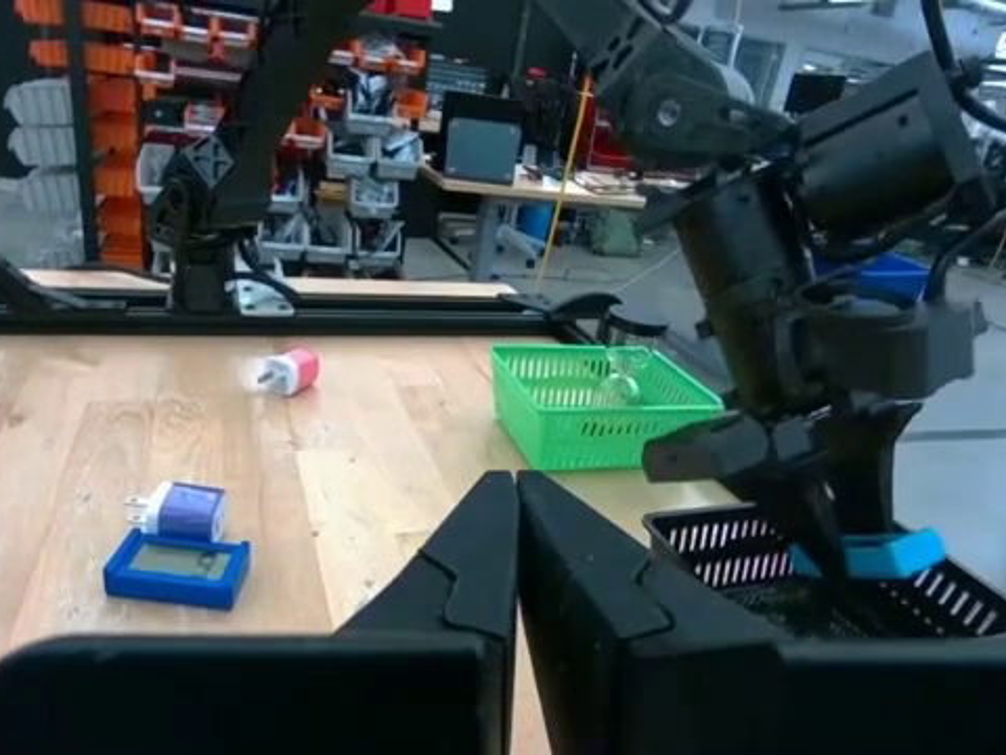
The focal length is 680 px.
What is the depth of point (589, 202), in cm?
230.7
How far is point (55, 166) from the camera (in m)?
2.306
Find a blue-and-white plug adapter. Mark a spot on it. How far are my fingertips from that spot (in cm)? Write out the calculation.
Where the fingertips would meet: at (510, 495), depth ~ 10.9 cm
Blue-and-white plug adapter: at (183, 512), depth ~ 35.3 cm
Ahead = object depth - fingertip depth = 35.3 - 10.9 = 24.4 cm
Right of the fingertips ~ -14.7 cm
Down from the fingertips ~ 5.1 cm
Distance = sqrt(ahead**2 + right**2 + down**2) = sqrt(24.4**2 + (-14.7)**2 + 5.1**2) = 28.9 cm
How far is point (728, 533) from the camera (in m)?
0.373
